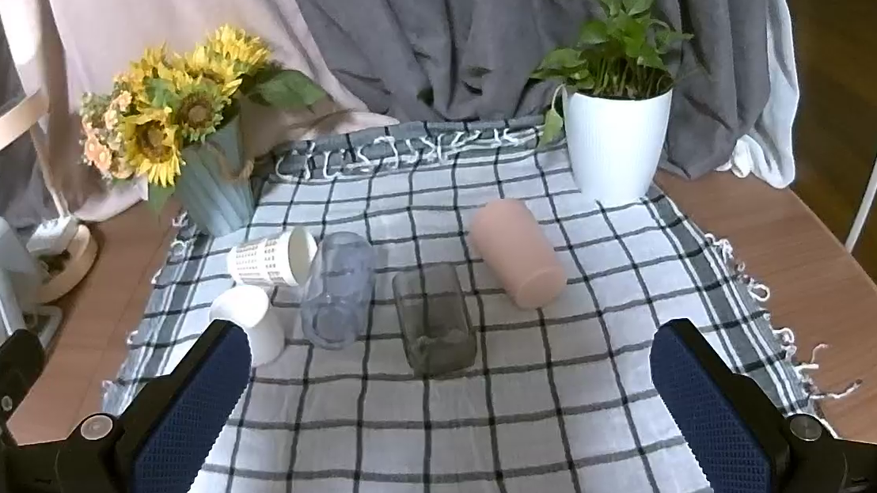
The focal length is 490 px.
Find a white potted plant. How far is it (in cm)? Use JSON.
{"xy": [615, 76], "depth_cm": 54.5}
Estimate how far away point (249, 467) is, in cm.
35.1
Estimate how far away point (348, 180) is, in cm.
73.1
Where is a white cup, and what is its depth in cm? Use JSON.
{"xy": [245, 305], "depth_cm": 44.2}
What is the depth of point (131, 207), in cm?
75.7
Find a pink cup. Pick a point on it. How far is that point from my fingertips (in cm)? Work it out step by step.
Where the fingertips would meet: at (451, 317), depth ≈ 12.9 cm
Pink cup: at (505, 233), depth ≈ 49.2 cm
Forward = object depth - fingertip depth = 49.2 - 12.9 = 36.3 cm
Right of the fingertips ≈ 5.8 cm
Down from the fingertips ≈ 1.5 cm
Distance = sqrt(forward^2 + right^2 + down^2) = sqrt(36.3^2 + 5.8^2 + 1.5^2) = 36.8 cm
